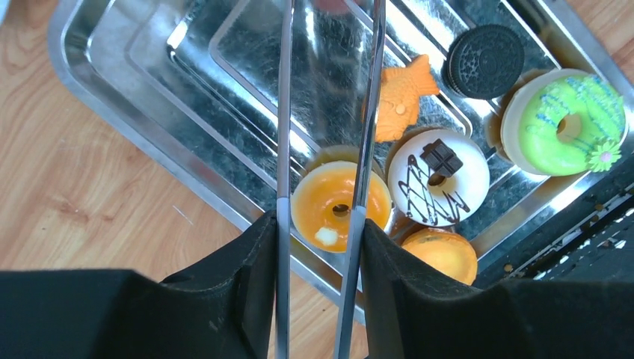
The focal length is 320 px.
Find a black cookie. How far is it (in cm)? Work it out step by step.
Position in the image: (484, 51)
Opposite edges: (478, 98), (489, 24)
Apparent size = sqrt((489 - 478)^2 + (98 - 24)^2) = 75 px
True size: about 4.5 cm
Depth = focal length * true size / apparent size = 320 * 4.5 / 75 = 19.2 cm
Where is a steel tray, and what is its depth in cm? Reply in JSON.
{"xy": [112, 82], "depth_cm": 23.1}
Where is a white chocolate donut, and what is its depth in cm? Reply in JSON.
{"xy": [439, 177], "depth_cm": 22.4}
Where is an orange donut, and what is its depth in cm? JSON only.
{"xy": [340, 206], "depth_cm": 22.7}
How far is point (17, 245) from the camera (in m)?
0.281
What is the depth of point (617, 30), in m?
0.206
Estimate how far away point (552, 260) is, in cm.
26.7
